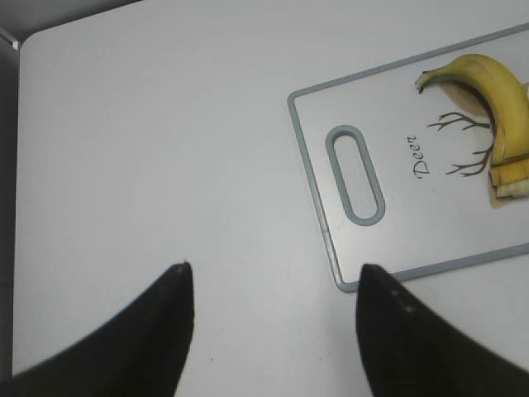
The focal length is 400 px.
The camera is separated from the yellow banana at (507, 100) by 37.9 centimetres.
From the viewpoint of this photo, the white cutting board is 39.6 centimetres away.
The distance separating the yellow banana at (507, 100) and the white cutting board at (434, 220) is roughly 12.9 centimetres.
